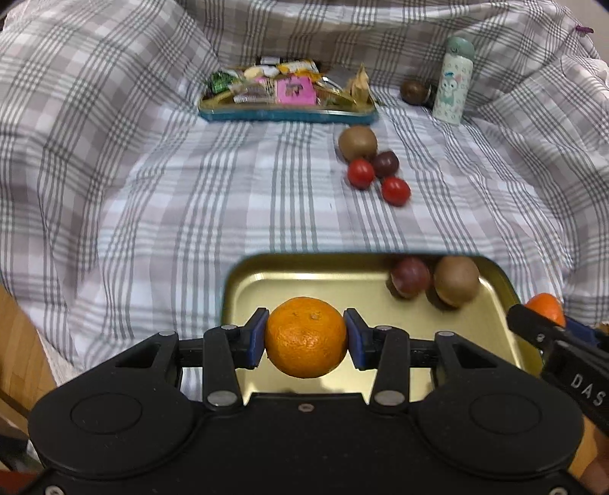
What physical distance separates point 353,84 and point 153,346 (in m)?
0.506

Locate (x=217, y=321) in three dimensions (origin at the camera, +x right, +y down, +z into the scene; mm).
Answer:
(-81, 65, 242)

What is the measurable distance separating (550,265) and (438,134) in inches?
11.80

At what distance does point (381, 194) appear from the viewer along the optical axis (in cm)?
34.3

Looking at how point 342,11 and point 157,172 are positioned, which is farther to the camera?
point 342,11

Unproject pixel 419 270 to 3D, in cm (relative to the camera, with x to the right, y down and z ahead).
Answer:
(11.3, 2.1, 26.9)

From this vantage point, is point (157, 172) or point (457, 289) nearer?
point (457, 289)

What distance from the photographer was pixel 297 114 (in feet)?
1.371

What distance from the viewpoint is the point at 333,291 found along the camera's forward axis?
27.9cm

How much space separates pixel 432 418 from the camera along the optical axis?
0.165ft

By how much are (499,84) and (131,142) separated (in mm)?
738

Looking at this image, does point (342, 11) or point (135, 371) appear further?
point (342, 11)

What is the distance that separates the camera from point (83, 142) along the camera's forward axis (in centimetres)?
27.2

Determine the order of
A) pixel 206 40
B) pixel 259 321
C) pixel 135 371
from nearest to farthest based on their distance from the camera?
pixel 135 371 → pixel 259 321 → pixel 206 40

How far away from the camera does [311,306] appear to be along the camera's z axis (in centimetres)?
13.2

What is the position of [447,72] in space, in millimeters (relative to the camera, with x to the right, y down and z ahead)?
(282, -353, 440)

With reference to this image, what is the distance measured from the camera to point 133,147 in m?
0.366

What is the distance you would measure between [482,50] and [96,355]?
2.658 feet

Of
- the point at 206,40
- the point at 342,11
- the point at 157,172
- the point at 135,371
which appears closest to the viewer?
the point at 135,371

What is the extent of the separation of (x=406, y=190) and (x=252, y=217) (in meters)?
0.183

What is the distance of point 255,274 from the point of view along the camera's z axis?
10.82 inches

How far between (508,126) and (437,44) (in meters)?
0.231

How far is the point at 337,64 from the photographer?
494mm
